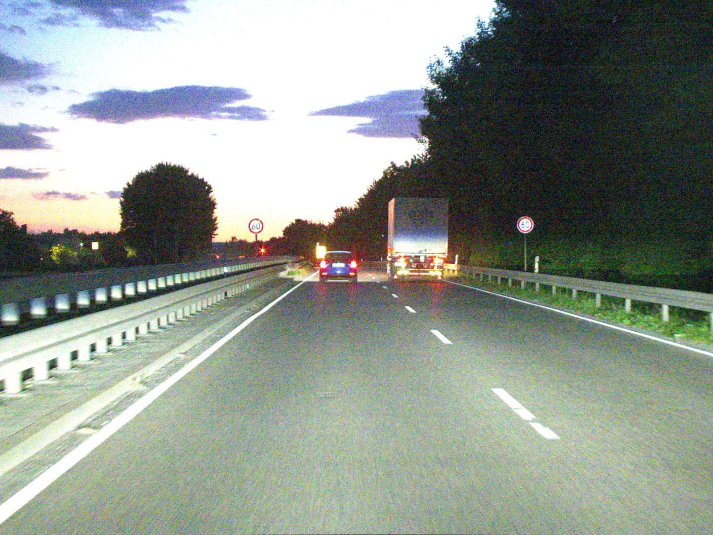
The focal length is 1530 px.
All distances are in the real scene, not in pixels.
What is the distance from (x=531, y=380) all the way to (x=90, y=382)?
17.3 feet

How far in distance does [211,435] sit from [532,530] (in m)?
4.57

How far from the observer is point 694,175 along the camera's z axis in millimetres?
37857

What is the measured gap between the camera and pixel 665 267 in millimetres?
45150

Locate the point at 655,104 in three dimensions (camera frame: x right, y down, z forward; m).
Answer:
(6.89, -3.72, 35.16)

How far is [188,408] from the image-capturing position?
1468 centimetres

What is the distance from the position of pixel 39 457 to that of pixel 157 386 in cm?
615

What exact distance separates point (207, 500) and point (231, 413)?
4919mm

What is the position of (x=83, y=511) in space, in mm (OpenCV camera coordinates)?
(-1598, 1419, 8946)

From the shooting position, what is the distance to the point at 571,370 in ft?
64.6

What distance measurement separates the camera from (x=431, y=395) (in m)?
16.1

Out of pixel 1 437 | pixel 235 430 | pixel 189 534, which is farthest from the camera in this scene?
pixel 235 430

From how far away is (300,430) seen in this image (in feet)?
42.9

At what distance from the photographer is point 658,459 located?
451 inches

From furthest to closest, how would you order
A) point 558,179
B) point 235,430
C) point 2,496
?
point 558,179
point 235,430
point 2,496

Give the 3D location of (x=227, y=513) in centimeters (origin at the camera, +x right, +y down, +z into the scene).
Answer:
(-76, 144, 899)

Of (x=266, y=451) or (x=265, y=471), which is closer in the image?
(x=265, y=471)

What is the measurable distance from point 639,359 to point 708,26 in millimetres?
6445

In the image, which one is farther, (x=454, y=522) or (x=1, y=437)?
(x=1, y=437)

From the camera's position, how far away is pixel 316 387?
17153 mm

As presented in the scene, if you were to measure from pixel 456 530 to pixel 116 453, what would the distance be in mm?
3959

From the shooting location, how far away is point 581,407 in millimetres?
15085
